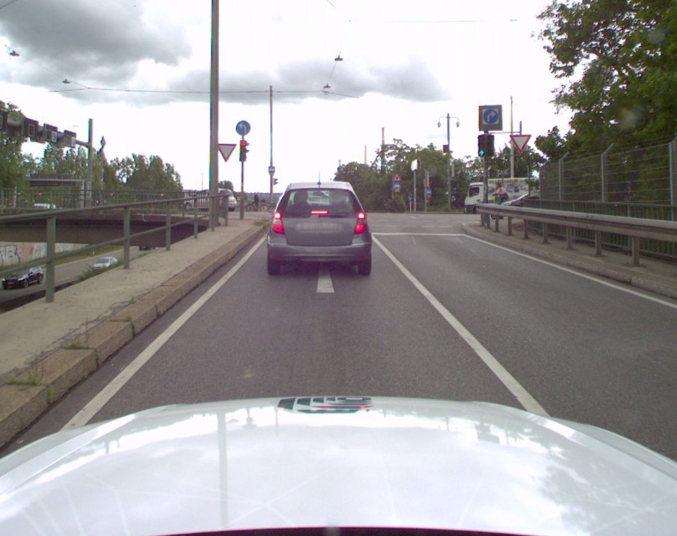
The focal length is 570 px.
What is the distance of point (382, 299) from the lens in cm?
762

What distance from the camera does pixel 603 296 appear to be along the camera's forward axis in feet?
26.1

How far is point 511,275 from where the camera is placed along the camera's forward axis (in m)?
9.68

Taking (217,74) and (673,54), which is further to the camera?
(217,74)

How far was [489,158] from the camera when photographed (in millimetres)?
57705

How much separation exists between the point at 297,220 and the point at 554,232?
8671 millimetres

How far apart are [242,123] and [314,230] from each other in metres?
14.1

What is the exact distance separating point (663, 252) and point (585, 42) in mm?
11132

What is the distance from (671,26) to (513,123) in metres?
45.4

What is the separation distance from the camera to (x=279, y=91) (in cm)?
5032

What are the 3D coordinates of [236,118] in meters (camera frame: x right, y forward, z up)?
(-4.05, 21.71, 5.77)

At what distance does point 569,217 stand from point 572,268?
2.13 m

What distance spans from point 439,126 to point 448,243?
2279 centimetres

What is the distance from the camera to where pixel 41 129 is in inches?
1534

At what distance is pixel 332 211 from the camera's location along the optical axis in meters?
9.67

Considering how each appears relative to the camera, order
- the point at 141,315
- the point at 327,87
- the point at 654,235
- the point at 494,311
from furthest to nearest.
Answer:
the point at 327,87
the point at 654,235
the point at 494,311
the point at 141,315

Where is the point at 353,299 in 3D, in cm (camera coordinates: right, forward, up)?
(17, 759, -38)

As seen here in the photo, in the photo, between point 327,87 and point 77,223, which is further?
point 327,87

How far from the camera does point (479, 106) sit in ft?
72.4

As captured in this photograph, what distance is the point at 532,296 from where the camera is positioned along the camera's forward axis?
7876 mm

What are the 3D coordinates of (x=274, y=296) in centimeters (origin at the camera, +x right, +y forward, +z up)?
(-87, 774, -34)

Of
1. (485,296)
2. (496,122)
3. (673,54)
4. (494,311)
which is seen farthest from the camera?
(496,122)

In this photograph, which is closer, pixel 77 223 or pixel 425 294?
pixel 425 294
